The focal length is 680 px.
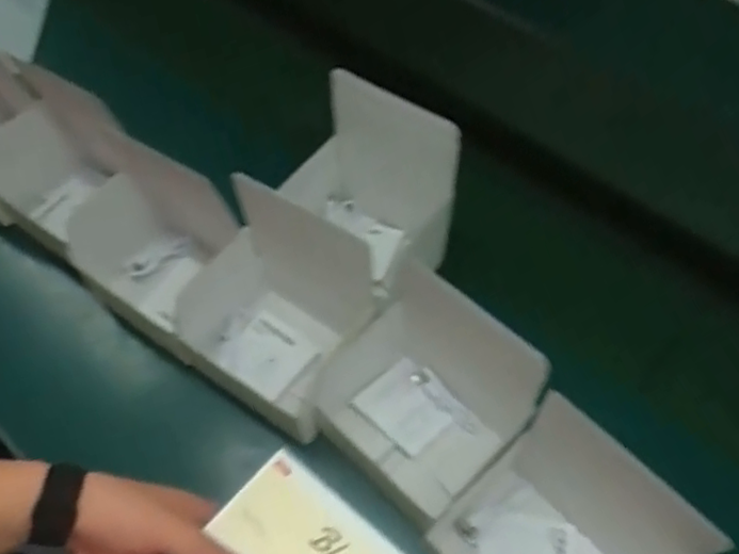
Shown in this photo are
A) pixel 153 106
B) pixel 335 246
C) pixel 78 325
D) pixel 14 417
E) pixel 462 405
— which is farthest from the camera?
pixel 153 106

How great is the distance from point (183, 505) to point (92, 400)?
0.380 m

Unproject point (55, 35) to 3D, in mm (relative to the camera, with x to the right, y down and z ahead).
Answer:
(-511, -394, 1112)

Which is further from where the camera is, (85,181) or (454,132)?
(85,181)

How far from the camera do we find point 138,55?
116.6 cm

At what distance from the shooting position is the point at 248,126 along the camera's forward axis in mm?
1368

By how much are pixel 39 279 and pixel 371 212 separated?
1.256ft

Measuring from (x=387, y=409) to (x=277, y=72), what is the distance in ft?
2.758

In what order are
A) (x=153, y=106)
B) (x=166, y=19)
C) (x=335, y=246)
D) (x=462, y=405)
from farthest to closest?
1. (x=153, y=106)
2. (x=166, y=19)
3. (x=462, y=405)
4. (x=335, y=246)

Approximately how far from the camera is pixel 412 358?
0.660 meters

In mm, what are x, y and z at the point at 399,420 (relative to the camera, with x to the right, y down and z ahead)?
(28, 135, 643)

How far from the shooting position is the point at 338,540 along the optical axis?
0.468m

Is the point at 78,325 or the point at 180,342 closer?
the point at 180,342

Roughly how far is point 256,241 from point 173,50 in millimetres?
671

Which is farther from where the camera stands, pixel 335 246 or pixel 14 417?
pixel 14 417

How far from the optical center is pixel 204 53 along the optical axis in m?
1.203

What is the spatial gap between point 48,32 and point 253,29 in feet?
1.087

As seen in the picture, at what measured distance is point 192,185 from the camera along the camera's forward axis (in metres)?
0.683

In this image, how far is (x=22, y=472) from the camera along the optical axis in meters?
0.438

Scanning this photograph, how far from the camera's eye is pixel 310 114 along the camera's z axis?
1376 mm

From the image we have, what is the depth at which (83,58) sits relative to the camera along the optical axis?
1154 mm

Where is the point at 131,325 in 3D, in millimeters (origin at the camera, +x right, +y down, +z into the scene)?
(-246, 50, 706)

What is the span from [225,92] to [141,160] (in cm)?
67.9
